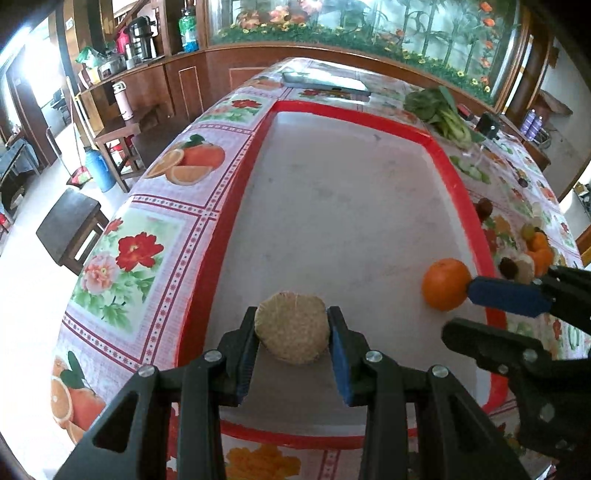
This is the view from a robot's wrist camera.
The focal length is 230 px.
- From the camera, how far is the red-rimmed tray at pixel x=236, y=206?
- 15.2cm
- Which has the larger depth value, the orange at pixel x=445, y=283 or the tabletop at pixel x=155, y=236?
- The tabletop
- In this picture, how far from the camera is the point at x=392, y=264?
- 15.4cm
